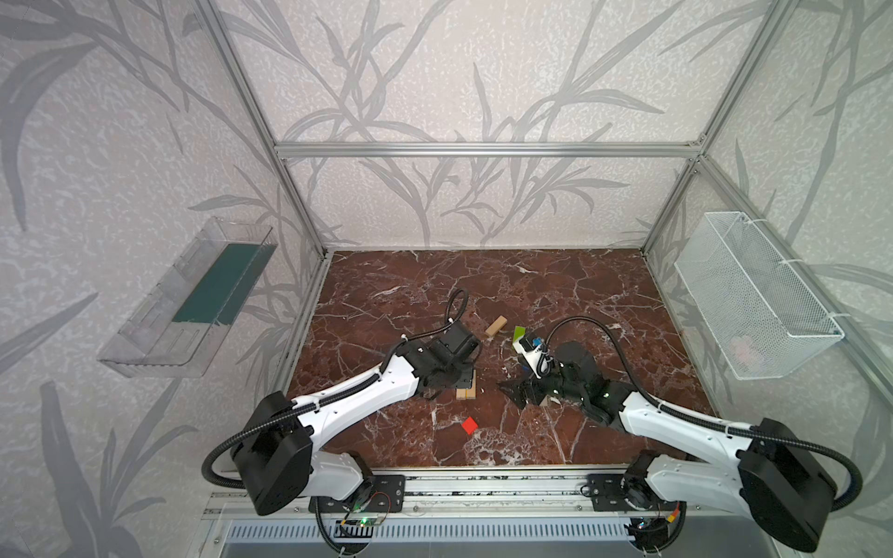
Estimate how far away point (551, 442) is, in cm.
82.7
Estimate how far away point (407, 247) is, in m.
1.27
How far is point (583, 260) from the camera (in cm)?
121.8
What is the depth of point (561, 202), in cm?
114.0
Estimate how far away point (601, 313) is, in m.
1.07
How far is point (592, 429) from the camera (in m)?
0.85
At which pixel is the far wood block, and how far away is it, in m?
(497, 323), 1.028 m
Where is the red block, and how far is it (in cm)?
(469, 425), 84.7 cm
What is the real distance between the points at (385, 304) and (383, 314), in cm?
3.9
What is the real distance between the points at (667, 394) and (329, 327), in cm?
96.7
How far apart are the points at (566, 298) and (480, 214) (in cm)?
40.0
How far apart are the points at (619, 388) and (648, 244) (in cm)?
79.4
